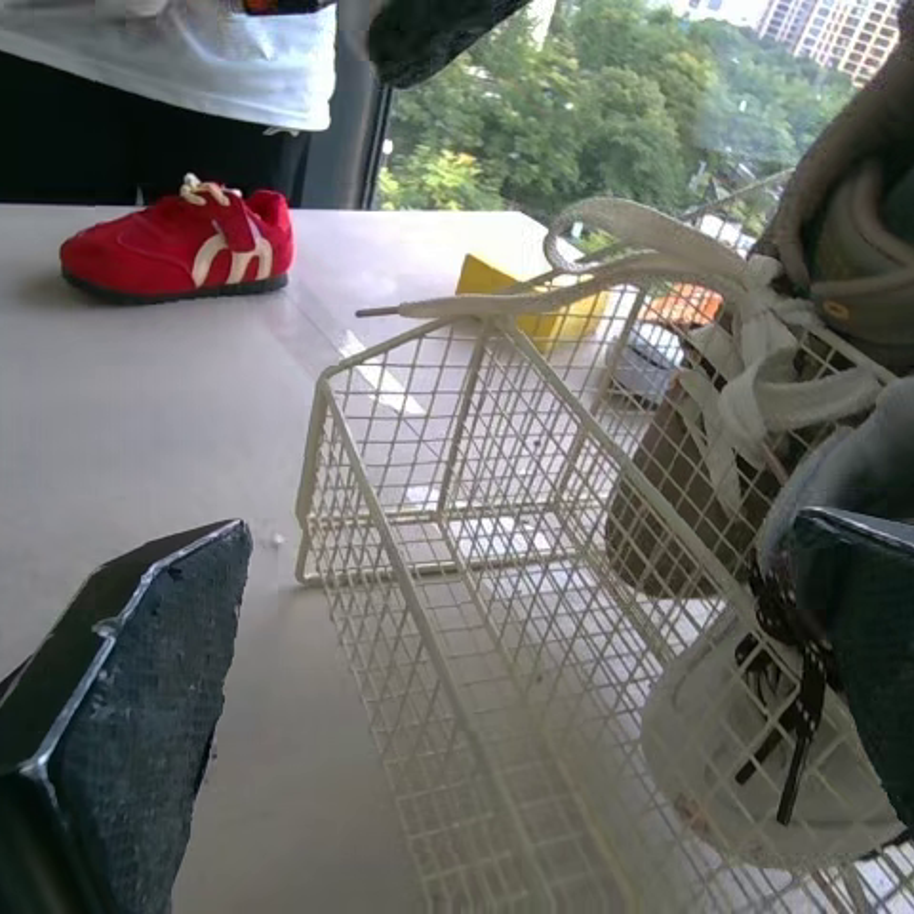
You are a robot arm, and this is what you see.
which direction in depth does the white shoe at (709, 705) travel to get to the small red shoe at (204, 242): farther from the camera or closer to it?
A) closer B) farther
B
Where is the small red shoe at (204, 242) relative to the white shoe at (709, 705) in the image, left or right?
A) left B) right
A
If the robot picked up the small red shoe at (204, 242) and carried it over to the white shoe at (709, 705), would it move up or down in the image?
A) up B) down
B
